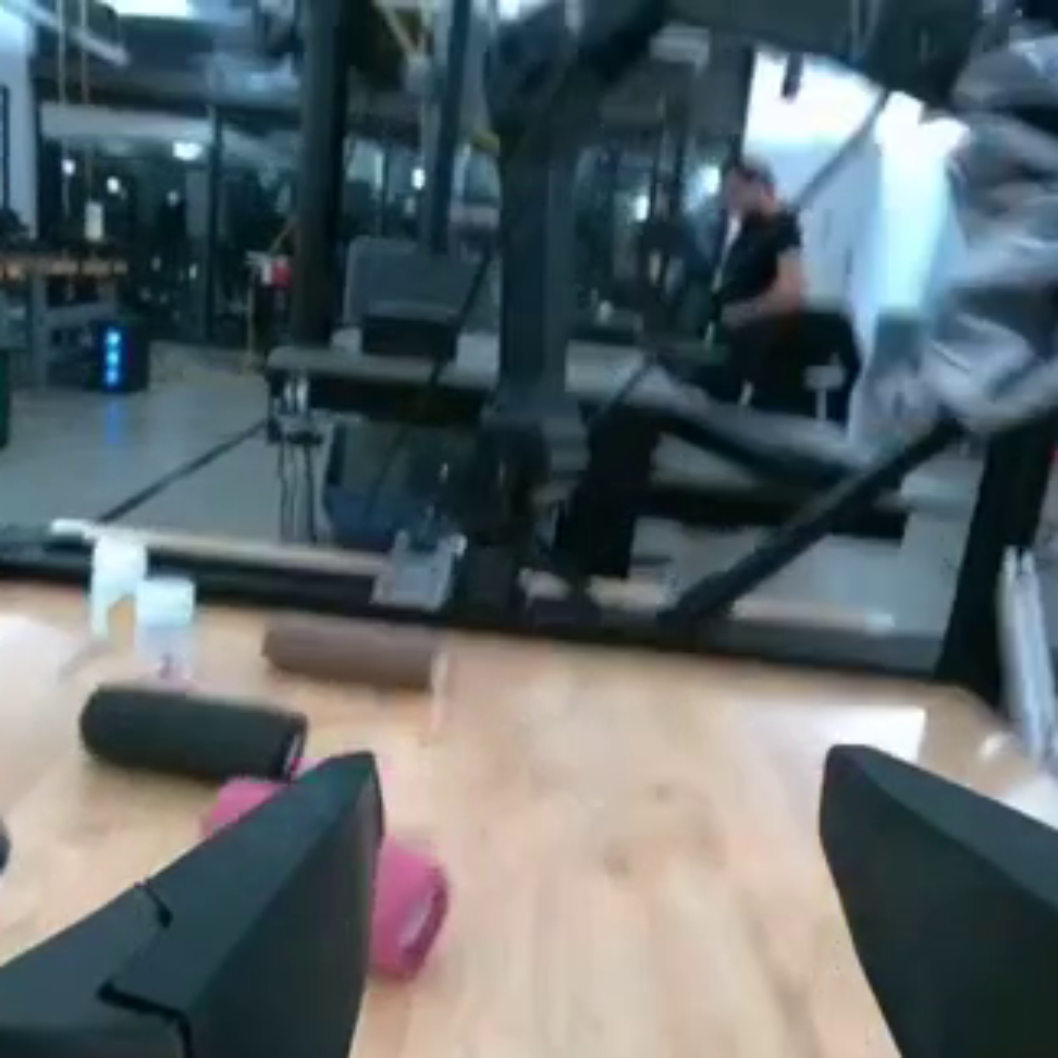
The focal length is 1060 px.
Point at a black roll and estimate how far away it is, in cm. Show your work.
Location: (168, 733)
Opposite edges: (79, 720), (302, 753)
Apparent span = √((302 - 79)² + (753 - 720)²) = 225 px
Actual span ≈ 10.9 cm
Depth = focal length × actual span / apparent span = 1060 × 10.9 / 225 = 51.4 cm
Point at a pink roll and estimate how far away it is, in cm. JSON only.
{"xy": [409, 912], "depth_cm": 39.6}
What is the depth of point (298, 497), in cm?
128.2
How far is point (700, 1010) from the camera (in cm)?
39.1
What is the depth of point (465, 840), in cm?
49.2
